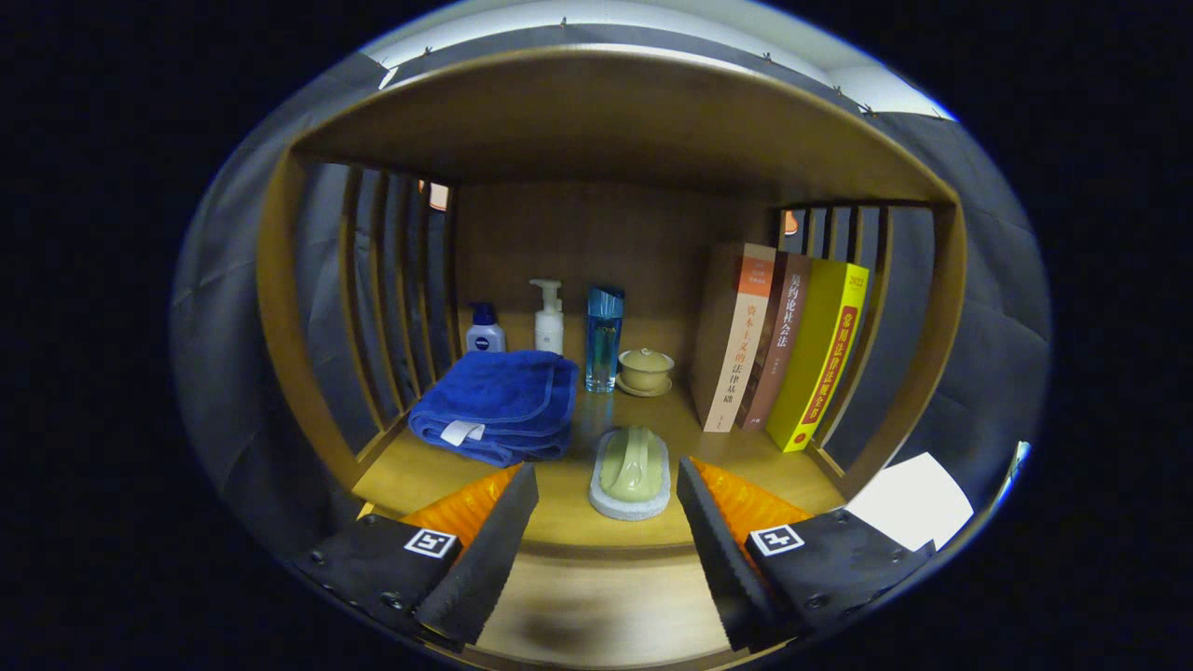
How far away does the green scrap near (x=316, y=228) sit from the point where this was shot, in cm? No green scrap in view, so I can't say.
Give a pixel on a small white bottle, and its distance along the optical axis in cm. (x=485, y=331), 45.5 cm
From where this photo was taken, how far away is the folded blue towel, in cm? Maybe 31.4 cm.
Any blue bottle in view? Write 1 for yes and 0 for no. 1
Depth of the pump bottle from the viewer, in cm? The pump bottle sits about 45.3 cm away.
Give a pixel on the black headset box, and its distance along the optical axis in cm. I can't answer that: there isn't a black headset box in the photo.
